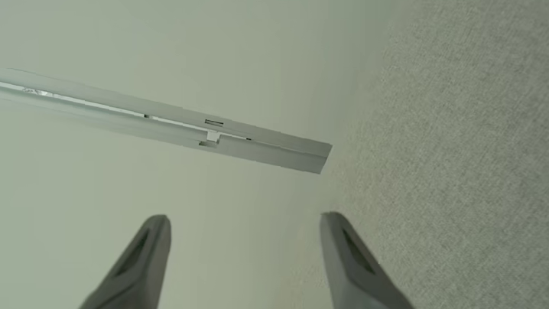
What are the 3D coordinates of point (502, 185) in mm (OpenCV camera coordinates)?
(112, 16, 197)

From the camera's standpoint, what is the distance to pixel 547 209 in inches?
6.76

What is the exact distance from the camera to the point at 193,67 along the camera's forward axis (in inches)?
26.93

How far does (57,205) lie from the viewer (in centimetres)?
79.1

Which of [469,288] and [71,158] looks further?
[71,158]

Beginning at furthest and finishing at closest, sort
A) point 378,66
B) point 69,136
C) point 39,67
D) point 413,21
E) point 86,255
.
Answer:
1. point 86,255
2. point 69,136
3. point 39,67
4. point 378,66
5. point 413,21

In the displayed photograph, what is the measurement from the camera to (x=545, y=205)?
0.567 feet

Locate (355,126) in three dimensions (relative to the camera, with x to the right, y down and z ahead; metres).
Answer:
(0.081, -0.027, 0.394)

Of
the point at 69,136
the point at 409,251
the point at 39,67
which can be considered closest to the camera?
the point at 409,251

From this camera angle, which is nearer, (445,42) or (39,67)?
(445,42)

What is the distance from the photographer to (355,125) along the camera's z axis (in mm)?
396

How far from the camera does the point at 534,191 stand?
0.588 feet

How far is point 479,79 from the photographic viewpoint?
0.23 metres

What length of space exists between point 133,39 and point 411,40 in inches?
19.34

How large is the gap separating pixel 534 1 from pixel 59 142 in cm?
76.6

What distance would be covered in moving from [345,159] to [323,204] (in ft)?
0.19

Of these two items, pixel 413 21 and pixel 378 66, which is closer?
pixel 413 21

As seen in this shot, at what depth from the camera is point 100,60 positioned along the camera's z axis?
2.165 feet

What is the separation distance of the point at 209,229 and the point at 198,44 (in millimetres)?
416

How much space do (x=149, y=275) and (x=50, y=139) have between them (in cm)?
76.3

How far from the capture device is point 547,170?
0.578 feet

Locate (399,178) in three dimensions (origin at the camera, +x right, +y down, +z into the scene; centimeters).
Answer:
(8.9, 1.8, 28.2)

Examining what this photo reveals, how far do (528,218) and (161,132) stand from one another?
0.65 meters
